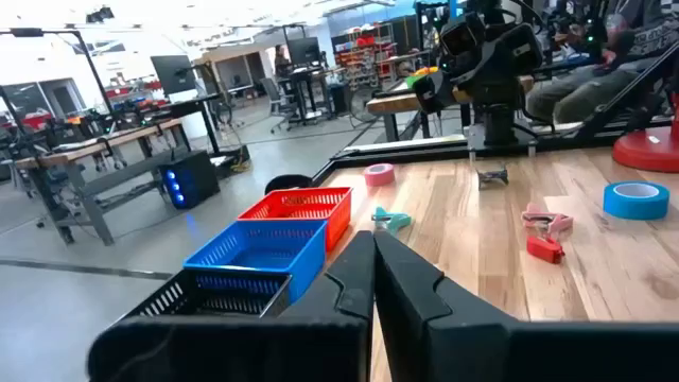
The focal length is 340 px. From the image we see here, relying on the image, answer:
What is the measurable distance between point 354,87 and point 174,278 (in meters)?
5.178

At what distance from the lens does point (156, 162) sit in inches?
135.87

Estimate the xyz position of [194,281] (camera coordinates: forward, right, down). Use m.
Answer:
(0.393, -0.169, 0.100)

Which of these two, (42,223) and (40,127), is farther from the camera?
(42,223)

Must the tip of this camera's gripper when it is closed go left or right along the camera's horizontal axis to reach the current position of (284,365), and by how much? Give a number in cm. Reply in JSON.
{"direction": "left", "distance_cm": 1.6}

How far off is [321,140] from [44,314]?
3.426 metres

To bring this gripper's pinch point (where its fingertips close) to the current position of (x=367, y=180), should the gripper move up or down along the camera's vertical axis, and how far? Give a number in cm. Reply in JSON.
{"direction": "up", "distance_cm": 4.6}

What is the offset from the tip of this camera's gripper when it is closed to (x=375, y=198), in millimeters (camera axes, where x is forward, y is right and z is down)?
(515, 49, -11)

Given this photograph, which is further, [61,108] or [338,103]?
[338,103]

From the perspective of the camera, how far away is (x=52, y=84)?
3.833m

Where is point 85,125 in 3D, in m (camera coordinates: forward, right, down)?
(3.231, -2.440, -0.651)

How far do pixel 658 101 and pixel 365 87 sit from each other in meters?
4.850

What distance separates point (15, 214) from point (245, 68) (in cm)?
346.2

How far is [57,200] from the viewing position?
10.490 feet

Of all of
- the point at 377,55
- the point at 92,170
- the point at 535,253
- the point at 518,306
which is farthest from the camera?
the point at 377,55

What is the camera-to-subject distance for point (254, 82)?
5.283m

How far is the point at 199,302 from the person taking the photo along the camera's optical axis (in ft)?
1.299

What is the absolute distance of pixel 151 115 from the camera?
3.550m

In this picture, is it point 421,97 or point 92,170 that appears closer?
point 421,97

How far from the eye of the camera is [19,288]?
8.444ft

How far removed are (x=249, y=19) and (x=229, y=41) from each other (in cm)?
44.1

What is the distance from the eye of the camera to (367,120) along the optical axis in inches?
196.44

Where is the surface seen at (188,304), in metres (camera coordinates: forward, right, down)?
(0.391, -0.176, 0.126)

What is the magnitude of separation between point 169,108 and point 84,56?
1420mm

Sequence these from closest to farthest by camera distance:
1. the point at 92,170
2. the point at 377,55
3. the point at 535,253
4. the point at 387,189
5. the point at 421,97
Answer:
1. the point at 535,253
2. the point at 421,97
3. the point at 387,189
4. the point at 92,170
5. the point at 377,55

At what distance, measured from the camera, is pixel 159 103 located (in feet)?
11.898

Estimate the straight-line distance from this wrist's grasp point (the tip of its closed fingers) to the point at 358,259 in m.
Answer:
0.027
